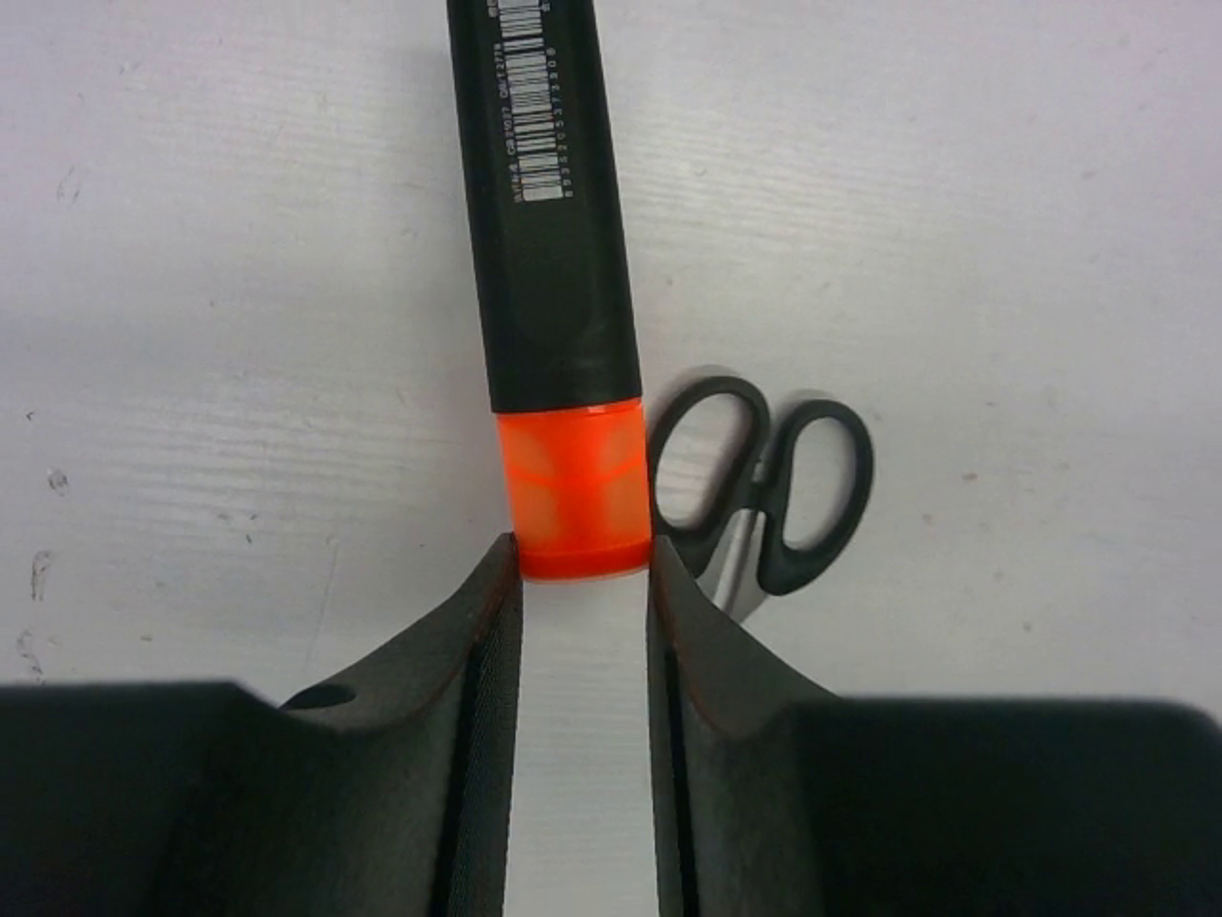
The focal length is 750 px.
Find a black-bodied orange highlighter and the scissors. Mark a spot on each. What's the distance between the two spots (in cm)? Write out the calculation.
Black-bodied orange highlighter: at (541, 211), depth ≈ 12.1 cm
Scissors: at (764, 501), depth ≈ 18.5 cm
Difference across the image ≈ 7.0 cm
Depth difference = 18.5 − 12.1 = 6.4 cm
Distance = √(difference across the image² + depth difference²) = √(7.0² + 6.4²) = 9.5 cm
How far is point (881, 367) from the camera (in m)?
0.186
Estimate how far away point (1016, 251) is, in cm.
18.5
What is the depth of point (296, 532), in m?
0.170
